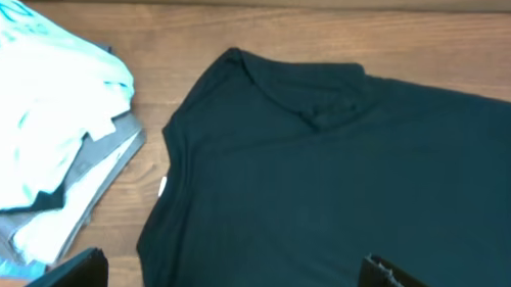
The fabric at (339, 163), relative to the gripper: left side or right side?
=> My answer: right.
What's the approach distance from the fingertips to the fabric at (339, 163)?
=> Roughly 36.1 cm.
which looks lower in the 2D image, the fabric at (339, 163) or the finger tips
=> The finger tips are lower in the 2D image.
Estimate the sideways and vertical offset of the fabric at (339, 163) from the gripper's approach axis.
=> You'd move 15.4 cm to the right and 16.3 cm down.
